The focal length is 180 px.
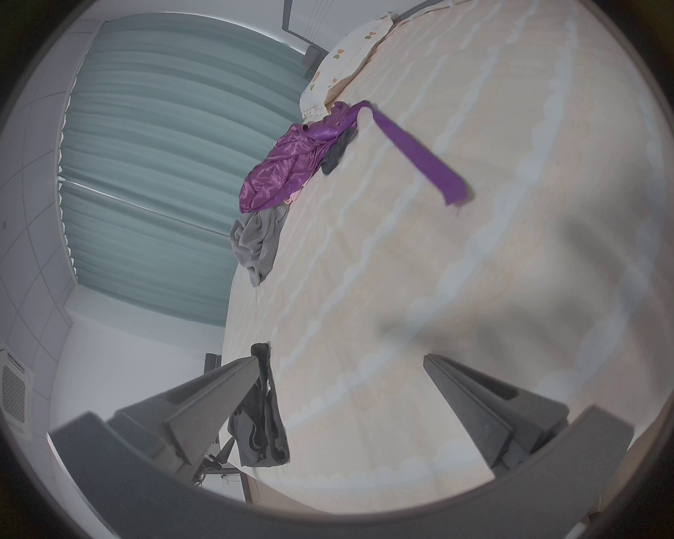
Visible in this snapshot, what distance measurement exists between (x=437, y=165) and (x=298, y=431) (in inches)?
11.85

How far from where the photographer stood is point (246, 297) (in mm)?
637

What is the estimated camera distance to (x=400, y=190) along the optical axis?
5.78 inches

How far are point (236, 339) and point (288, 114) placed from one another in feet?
5.11

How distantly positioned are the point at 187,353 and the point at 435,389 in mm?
2969

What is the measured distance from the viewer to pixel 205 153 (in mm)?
1098

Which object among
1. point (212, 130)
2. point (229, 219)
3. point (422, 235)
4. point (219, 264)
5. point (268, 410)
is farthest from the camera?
point (219, 264)

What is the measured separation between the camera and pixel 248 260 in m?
0.42

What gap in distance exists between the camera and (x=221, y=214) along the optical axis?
1471mm

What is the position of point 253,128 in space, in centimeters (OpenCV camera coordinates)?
(-64.1, -108.7, 111.0)

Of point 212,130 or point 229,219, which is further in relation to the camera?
point 229,219

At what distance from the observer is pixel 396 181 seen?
0.15 metres

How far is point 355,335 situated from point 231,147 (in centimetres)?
165.8

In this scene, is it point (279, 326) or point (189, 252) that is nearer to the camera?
point (279, 326)

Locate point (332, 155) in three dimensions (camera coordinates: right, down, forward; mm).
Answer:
(-7, -194, 280)

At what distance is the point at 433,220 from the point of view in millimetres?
114

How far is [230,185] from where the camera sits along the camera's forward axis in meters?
1.34

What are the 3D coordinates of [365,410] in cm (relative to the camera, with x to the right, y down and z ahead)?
(2.1, 10.4, 11.3)

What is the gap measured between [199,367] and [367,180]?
2.93m

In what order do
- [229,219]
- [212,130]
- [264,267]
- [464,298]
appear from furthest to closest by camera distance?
1. [229,219]
2. [212,130]
3. [264,267]
4. [464,298]

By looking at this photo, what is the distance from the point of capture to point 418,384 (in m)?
0.09

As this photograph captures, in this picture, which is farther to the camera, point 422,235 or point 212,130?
point 212,130

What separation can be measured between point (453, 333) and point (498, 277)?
38 mm
